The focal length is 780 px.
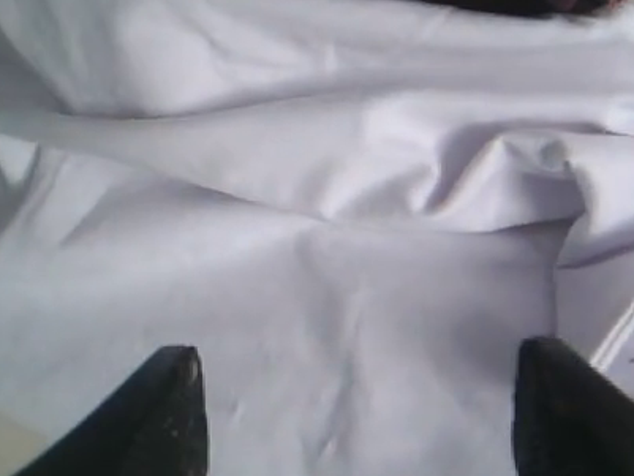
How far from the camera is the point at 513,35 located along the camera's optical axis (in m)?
0.232

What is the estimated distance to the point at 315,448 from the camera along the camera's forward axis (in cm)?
27.1

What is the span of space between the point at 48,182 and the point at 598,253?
195mm

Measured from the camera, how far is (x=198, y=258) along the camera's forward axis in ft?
0.938

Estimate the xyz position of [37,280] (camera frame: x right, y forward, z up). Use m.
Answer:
(-0.103, 0.295, -0.015)

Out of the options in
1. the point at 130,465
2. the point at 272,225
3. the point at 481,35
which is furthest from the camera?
the point at 272,225

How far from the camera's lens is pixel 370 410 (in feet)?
0.879

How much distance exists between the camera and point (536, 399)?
0.106 meters

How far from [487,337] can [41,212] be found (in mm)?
166

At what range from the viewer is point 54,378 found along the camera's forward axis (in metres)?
0.295

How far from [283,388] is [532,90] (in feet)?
0.429

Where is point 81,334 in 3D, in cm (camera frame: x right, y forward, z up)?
(-8.6, 29.4, -3.5)

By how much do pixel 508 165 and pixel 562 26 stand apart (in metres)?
0.045

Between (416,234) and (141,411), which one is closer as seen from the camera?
(141,411)

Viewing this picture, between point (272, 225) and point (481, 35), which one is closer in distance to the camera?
point (481, 35)

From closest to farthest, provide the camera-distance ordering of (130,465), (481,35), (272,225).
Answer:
(130,465) < (481,35) < (272,225)

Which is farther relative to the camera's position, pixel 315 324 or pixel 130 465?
pixel 315 324

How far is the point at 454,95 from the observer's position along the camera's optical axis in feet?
0.775

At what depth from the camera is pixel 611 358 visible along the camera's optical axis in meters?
0.243

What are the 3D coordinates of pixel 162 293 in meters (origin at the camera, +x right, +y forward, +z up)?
(-0.056, 0.288, -0.020)

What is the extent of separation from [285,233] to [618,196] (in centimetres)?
11.3

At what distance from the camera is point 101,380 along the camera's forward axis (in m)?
0.290
